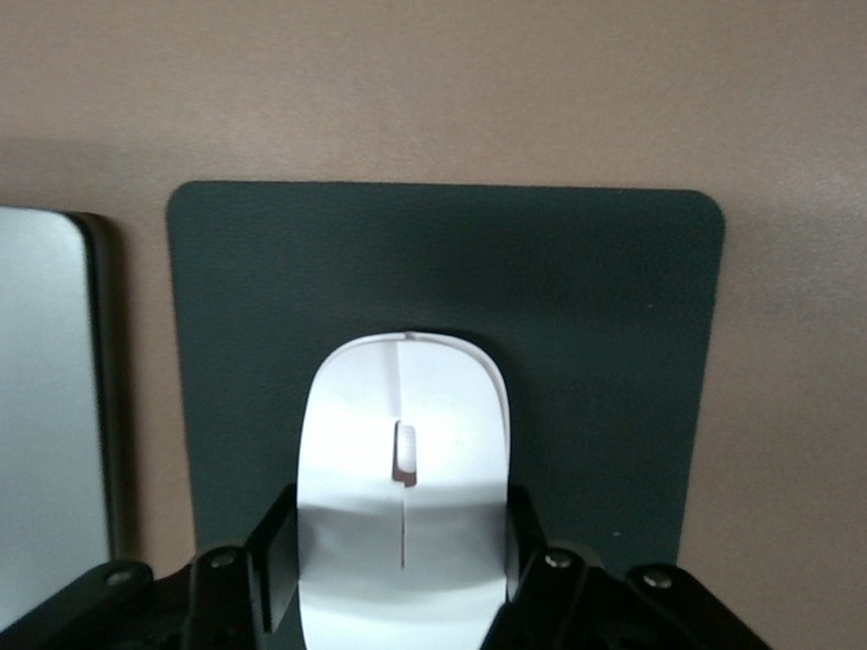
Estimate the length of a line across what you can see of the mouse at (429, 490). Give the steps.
True size ~ 5.4 cm
Edge pixels: (297, 490), (505, 490)
Apparent size = 505 - 297 = 208 px
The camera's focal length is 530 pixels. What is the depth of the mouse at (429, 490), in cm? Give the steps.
Depth = focal length * true size / apparent size = 530 * 5.4 / 208 = 13.8 cm
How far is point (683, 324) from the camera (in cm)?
15.2
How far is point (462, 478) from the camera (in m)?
0.135
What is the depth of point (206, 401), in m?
0.170
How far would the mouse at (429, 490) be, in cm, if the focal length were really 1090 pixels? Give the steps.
Depth = focal length * true size / apparent size = 1090 * 5.4 / 208 = 28.3 cm
